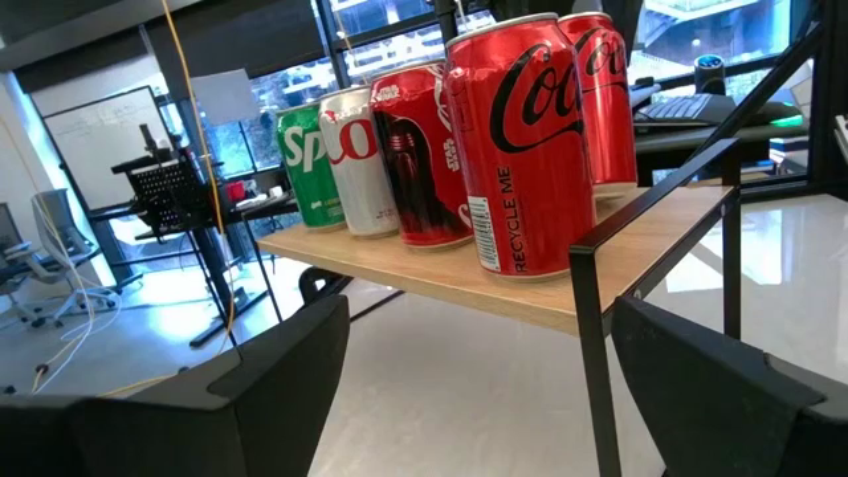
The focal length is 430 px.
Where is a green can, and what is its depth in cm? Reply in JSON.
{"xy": [305, 167], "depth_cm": 40.3}
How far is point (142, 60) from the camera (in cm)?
328.3
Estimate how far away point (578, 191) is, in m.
0.201
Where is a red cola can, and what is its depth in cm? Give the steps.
Pixel: (520, 139)
Opposite edges: (459, 157), (586, 139)
Span in pixels = sqrt((586 - 459)^2 + (157 - 139)^2) = 128 px
Real span: about 6.0 cm
Depth = focal length * real span / span in pixels = 430 * 6.0 / 128 = 20.2 cm
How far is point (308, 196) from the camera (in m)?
0.414
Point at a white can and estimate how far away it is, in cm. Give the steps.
Pixel: (361, 158)
Opposite edges: (340, 91), (373, 237)
Span in pixels = sqrt((373 - 340)^2 + (237 - 91)^2) = 150 px
Real span: about 11.9 cm
Depth = focal length * real span / span in pixels = 430 * 11.9 / 150 = 34.1 cm
